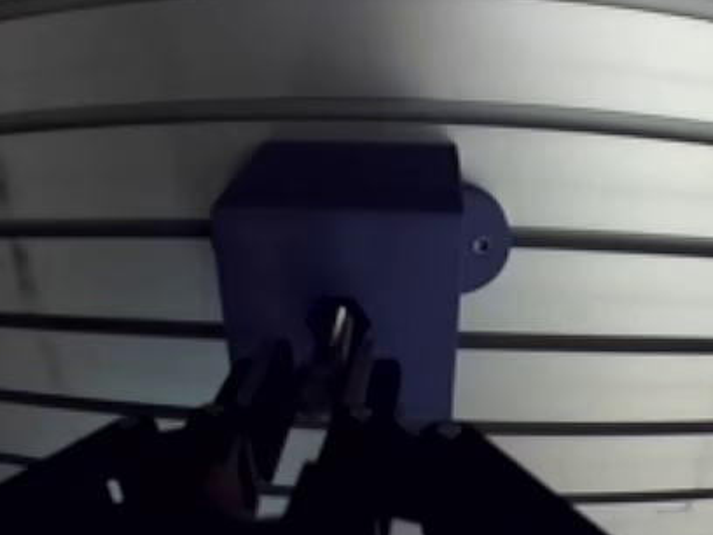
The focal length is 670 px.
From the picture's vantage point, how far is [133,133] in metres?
0.260

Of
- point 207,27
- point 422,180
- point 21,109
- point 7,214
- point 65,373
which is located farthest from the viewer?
point 65,373

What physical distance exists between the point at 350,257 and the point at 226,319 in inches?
1.82

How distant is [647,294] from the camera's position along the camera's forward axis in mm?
268

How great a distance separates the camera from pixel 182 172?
0.266m

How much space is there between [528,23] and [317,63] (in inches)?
3.08

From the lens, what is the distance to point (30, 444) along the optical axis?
1.150 feet

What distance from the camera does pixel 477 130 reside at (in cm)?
24.6

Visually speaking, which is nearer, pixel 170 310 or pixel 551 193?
pixel 551 193

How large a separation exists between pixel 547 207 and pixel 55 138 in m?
0.208

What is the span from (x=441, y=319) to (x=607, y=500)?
0.198 metres

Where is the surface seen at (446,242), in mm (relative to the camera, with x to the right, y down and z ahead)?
(26, -7, 192)

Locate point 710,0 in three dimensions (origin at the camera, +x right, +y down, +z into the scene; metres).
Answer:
(0.131, -0.105, 0.215)

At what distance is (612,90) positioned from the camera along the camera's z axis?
23.1 cm

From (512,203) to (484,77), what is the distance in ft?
0.170

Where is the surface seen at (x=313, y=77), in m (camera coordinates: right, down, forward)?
(-0.017, -0.070, 0.243)

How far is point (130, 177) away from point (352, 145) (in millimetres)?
96

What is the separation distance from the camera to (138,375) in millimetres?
316

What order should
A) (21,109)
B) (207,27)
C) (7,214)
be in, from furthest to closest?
(7,214) > (21,109) > (207,27)

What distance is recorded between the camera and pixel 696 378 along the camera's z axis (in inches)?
11.23

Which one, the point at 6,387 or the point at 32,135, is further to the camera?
the point at 6,387

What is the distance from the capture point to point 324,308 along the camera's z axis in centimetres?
20.2

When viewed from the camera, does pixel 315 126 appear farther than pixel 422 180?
Yes
